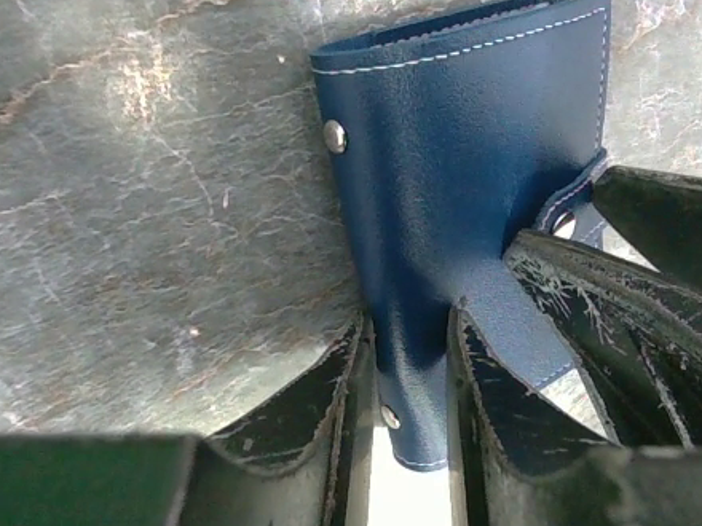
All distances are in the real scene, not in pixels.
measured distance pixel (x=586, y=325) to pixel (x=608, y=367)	0.010 metres
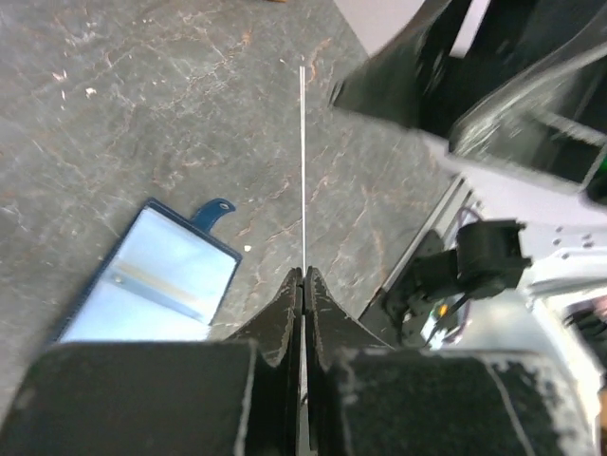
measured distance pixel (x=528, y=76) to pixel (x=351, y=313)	0.344 metres
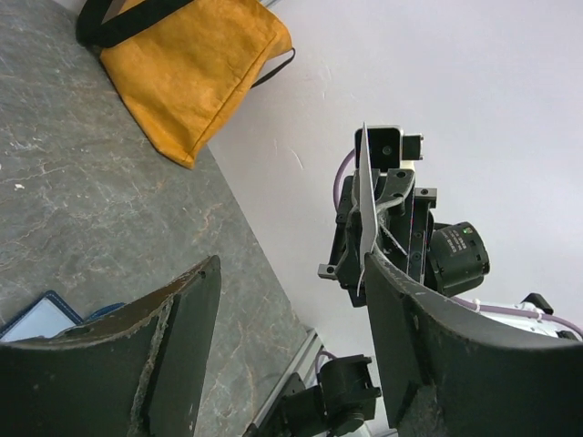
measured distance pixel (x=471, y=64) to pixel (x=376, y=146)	0.540 metres
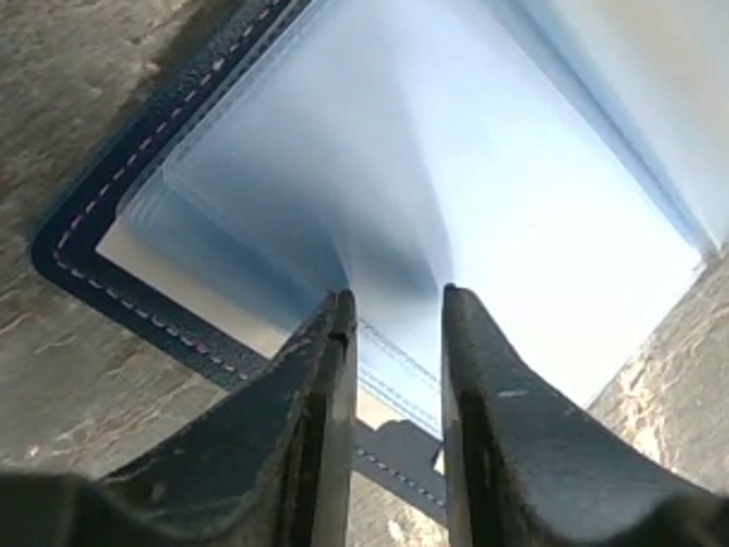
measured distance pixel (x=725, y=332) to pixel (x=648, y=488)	0.147 metres
